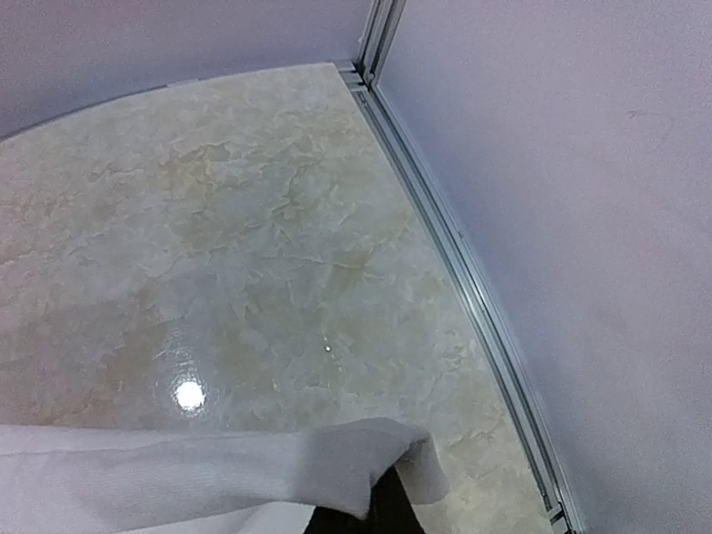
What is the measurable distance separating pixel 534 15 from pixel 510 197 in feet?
0.60

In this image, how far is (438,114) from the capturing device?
435 mm

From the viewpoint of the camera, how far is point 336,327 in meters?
0.33

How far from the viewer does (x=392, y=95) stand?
51.9 centimetres

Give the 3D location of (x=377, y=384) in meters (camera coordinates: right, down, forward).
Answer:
(0.017, 0.104, 0.321)

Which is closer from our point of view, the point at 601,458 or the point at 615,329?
the point at 615,329

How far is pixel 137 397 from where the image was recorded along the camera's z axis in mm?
269

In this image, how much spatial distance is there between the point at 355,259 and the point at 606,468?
1.113 ft

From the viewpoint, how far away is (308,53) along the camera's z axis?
18.64 inches

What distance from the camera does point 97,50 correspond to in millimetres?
324

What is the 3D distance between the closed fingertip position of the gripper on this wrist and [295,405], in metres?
0.22

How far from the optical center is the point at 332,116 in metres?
0.44

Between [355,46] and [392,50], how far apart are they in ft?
0.18

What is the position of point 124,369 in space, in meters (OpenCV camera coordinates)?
(-0.200, 0.089, 0.274)

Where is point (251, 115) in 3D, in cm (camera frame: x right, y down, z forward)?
(-12.5, -17.7, 41.2)

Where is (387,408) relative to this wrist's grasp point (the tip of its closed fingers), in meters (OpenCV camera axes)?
(0.025, 0.071, 0.220)

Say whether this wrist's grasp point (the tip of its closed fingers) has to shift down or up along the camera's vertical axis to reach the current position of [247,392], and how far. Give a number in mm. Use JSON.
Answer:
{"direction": "down", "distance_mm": 52}

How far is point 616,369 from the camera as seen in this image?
276mm

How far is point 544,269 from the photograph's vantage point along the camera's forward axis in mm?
343

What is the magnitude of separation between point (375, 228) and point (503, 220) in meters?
0.14

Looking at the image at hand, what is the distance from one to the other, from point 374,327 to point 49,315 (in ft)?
1.02

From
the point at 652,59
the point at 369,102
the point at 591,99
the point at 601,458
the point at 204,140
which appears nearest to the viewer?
the point at 652,59

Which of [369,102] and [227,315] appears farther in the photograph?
[369,102]

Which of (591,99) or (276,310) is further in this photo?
(276,310)

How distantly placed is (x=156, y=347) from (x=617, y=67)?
0.43 metres

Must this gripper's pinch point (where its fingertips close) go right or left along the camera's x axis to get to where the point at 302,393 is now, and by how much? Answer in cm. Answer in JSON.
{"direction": "left", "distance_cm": 4.8}

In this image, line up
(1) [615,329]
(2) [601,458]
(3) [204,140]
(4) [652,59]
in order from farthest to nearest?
(3) [204,140]
(2) [601,458]
(1) [615,329]
(4) [652,59]
